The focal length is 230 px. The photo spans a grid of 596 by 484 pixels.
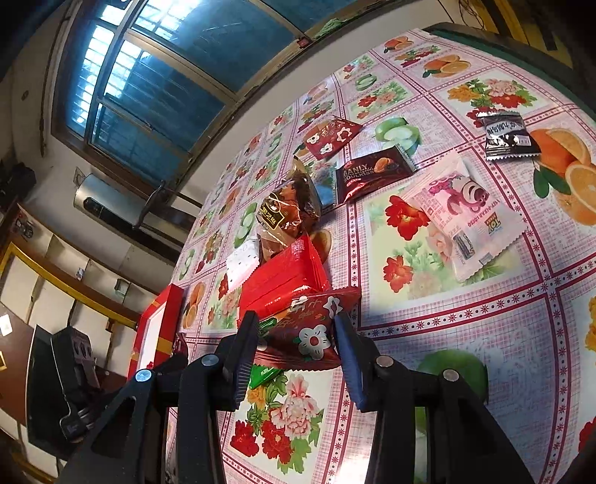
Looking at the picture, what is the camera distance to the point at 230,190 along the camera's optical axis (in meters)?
0.539

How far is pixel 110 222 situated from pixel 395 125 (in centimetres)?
216.7

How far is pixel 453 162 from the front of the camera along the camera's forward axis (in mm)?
112

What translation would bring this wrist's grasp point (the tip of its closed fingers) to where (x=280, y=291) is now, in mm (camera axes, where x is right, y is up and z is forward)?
(-13, 8, 57)

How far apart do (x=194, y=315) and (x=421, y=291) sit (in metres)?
0.329

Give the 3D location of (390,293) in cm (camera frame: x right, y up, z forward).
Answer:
(5.9, -2.3, 13.2)

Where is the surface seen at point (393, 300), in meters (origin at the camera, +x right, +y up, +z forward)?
(0.060, -0.027, 0.128)

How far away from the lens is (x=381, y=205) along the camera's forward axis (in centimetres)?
16.8

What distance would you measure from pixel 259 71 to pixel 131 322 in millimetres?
2237

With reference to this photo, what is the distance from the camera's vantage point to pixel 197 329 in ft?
1.002

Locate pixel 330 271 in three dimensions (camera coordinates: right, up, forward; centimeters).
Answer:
(2.8, -1.1, 17.8)

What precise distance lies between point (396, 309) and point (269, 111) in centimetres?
138.2

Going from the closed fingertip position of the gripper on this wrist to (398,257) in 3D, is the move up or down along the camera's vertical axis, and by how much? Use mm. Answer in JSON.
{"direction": "up", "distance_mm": 36}

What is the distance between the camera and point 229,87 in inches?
44.60

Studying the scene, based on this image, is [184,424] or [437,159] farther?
[437,159]

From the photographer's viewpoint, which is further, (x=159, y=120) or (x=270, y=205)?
(x=159, y=120)

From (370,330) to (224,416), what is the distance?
16.5cm

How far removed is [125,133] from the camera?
4.670ft

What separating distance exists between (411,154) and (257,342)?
190 millimetres

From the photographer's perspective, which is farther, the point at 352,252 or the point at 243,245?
the point at 243,245

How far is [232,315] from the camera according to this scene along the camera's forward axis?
25.1 centimetres

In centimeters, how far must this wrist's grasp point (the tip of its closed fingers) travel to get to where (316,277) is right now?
5.2

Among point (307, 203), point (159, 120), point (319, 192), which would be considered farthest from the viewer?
point (159, 120)

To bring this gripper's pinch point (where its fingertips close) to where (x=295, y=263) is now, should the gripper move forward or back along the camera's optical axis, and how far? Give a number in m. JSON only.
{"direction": "forward", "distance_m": 0.059}

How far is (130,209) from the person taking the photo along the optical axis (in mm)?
1651

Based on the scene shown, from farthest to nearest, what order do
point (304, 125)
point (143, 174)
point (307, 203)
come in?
point (143, 174), point (304, 125), point (307, 203)

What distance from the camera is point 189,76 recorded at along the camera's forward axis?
101.7 cm
